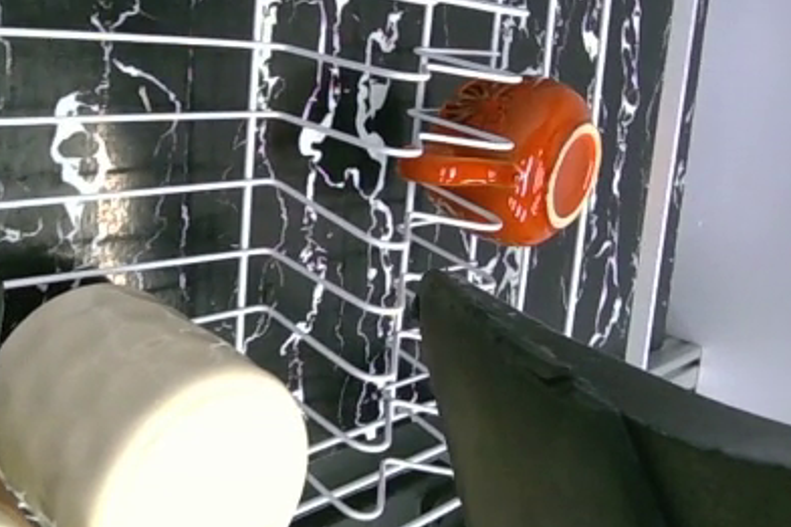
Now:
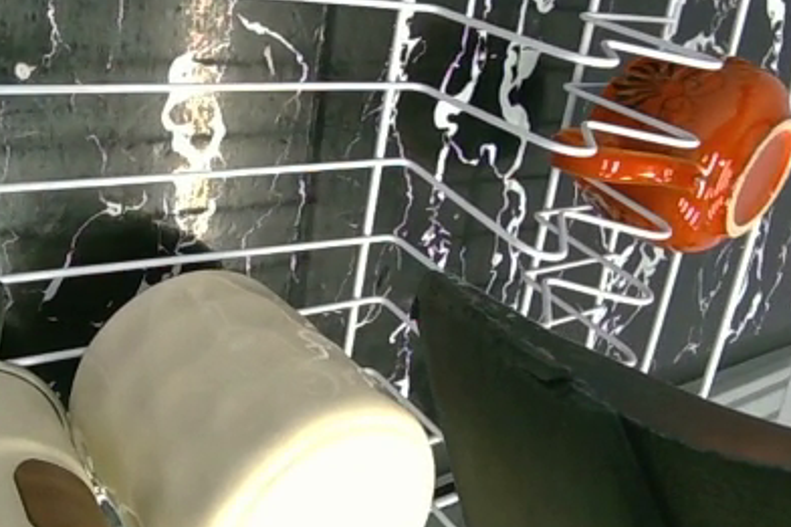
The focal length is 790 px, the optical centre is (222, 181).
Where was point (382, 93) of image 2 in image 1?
[247, 121]
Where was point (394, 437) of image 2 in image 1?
[263, 397]
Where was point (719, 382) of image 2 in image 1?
hidden
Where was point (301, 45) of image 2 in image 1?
[172, 85]
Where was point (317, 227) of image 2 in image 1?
[202, 248]
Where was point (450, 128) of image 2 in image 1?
[315, 155]
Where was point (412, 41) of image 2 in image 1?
[272, 79]
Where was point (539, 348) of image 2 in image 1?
on the gripper
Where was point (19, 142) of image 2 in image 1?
out of view
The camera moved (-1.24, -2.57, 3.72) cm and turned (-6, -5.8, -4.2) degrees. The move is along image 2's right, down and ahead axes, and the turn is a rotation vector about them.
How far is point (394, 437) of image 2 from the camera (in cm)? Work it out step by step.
Match in image 1: (263, 397)
Lens distortion: small
With the camera's turn undone = (263, 397) rotated by (6, 5.8, 4.2) degrees = (329, 317)
Parallax in y = 317 - 437 = -120 px
Pixels from centre = 317 - 181 = 136 px
Depth = (focal length * move down - pixels from centre * move ahead) / parallax = (790 * (-2.57) - 136 * 3.72) / (-120) = (-2030.3 - 505.92) / (-120) = -2536.22 / (-120) = 21.1 cm
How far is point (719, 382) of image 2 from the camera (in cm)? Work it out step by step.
Match in image 1: hidden, so can't triangulate
Estimated depth ~ 57.0 cm
